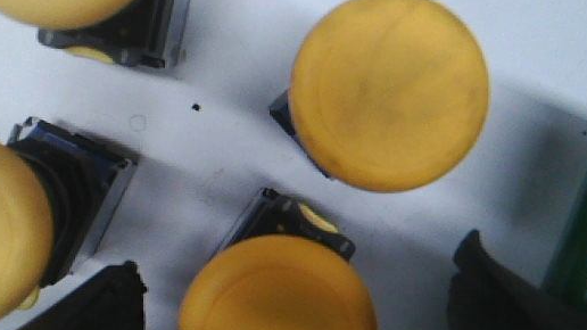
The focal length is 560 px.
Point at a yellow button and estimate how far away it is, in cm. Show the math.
Pixel: (389, 90)
Opposite edges: (290, 91), (488, 91)
Apparent size = 488 - 290 = 198 px
True size: about 3.8 cm
Distance from the camera = focal length * true size / apparent size = 560 * 3.8 / 198 = 10.7 cm
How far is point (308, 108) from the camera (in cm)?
10.5
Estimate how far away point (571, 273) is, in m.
0.122
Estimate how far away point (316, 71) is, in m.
0.104
